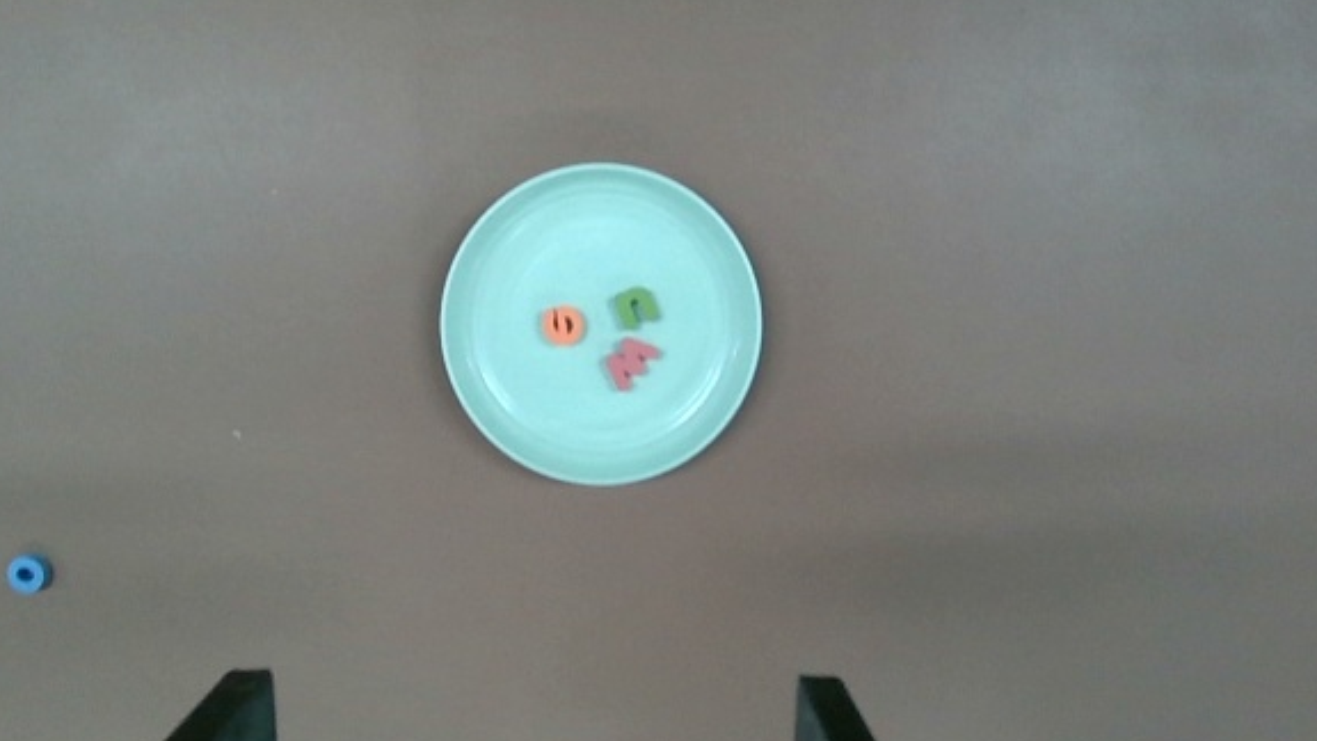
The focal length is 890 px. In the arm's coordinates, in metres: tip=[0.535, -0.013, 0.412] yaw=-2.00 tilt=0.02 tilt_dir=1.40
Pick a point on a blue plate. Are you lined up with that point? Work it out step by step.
Blue plate: pixel (584, 234)
Spot straight below the gripper: (590, 389)
Gap right in the image ≈ -0.002 m
Gap up in the image ≈ 0.099 m
Image right, in the arm's axes = (cos(yaw), sin(yaw)) = (cos(-2.00), sin(-2.00)) = (-0.416, -0.909)
Image up, in the arm's axes = (-sin(yaw), cos(yaw)) = (0.909, -0.416)
Move = gap right × image right + gap up × image up = -0.002 × (-0.416, -0.909) + 0.099 × (0.909, -0.416) = (0.091, -0.039) m
New position = tip + move = (0.535, -0.013) + (0.091, -0.039) = (0.626, -0.052) m
Length of the move = √(0.091² + (-0.039)²) = 0.099 m
Lined up (within 0.02 m)? 0.099 ≥ 0.02, so no
